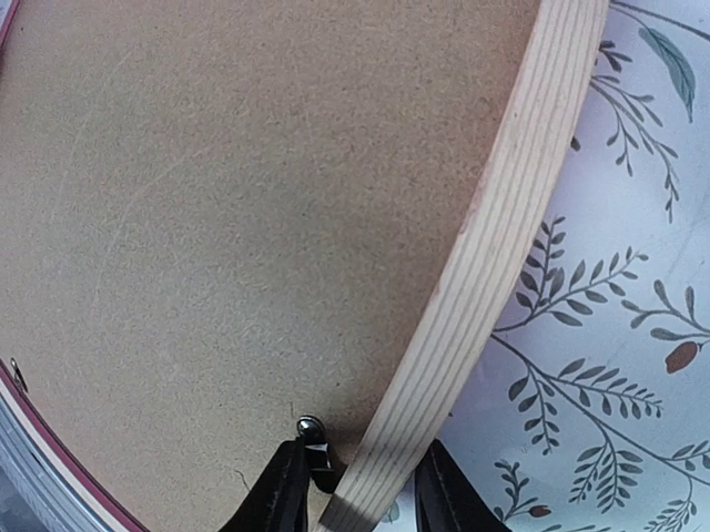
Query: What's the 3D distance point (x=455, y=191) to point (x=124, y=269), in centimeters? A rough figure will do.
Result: Approximately 11 cm
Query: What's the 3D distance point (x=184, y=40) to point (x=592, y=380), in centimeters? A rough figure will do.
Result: Approximately 16 cm
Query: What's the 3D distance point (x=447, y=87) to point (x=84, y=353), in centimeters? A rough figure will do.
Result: Approximately 16 cm
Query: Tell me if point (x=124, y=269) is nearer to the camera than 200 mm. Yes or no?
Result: Yes
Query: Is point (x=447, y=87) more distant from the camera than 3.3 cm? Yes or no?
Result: Yes
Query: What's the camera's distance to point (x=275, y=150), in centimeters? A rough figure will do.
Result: Approximately 9 cm
